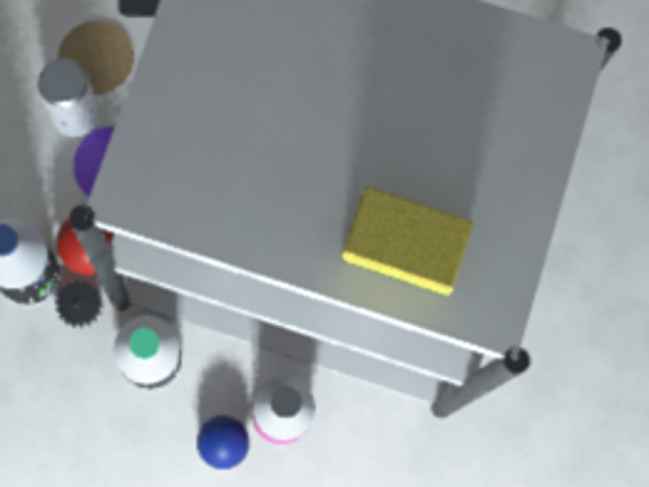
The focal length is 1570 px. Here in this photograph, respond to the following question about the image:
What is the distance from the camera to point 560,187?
128.0 cm

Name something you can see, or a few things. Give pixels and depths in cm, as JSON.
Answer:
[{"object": "ball", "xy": [222, 443], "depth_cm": 162.7}, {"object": "bottle", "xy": [282, 411], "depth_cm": 151.8}, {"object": "can", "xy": [68, 98], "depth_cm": 160.5}, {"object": "sponge", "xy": [406, 242], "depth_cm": 123.3}]

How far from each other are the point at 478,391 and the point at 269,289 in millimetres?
215

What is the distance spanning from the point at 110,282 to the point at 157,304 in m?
0.186

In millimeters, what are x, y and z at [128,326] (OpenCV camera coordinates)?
(-199, 85, 1592)

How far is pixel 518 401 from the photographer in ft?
5.609

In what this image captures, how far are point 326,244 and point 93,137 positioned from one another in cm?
54.9

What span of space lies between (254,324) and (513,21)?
20.66 inches

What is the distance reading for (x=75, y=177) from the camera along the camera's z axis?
172.2 cm

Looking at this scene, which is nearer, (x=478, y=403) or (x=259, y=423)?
(x=259, y=423)

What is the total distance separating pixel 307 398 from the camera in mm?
1559

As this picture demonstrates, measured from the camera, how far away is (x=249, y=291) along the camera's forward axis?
4.835 feet

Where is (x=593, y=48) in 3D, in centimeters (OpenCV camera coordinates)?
(21.9, -16.0, 130.3)

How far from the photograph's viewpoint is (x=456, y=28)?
4.265 feet

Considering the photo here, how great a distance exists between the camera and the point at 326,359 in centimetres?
168.9

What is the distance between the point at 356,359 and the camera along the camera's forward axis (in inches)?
66.57
